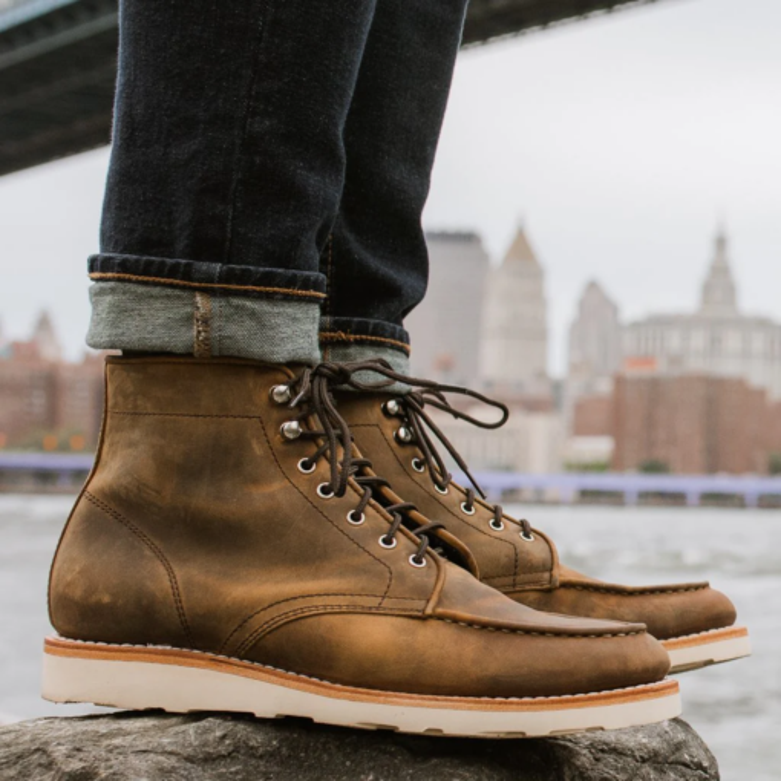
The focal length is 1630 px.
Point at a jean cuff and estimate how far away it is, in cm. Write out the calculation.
Position in the image: (209, 277)
Edges: (89, 265), (325, 290)
Size in the image = √((325 − 89)² + (290 − 265)²) = 237 px
Real size ≈ 11.6 cm
Distance from the camera = focal length × real size / size in the image = 1630 × 11.6 / 237 = 79.8 cm
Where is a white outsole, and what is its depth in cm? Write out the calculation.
Position in the image: (328, 700)
Edges: (43, 673), (677, 714)
Size in the image = √((677 − 43)² + (714 − 673)²) = 635 px
Real size ≈ 30.9 cm
Distance from the camera = focal length × real size / size in the image = 1630 × 30.9 / 635 = 79.3 cm
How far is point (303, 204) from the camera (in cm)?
80.6
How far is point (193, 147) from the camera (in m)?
0.799
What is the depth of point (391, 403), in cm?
90.2
